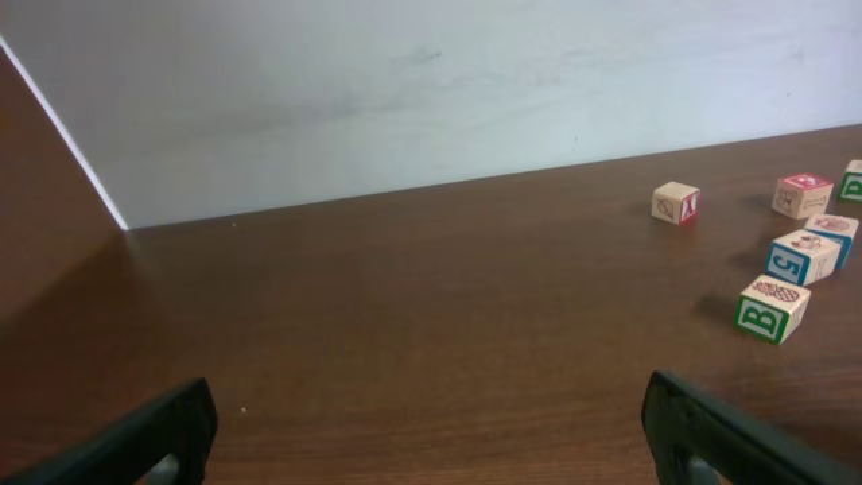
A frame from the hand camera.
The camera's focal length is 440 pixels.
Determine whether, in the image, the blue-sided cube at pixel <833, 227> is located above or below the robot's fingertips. Above
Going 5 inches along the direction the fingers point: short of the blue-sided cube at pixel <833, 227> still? Yes
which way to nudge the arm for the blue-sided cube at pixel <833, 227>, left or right Right
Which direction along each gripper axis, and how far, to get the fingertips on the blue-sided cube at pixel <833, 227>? Right 12.5 inches, down 2.6 inches, forward 9.6 inches
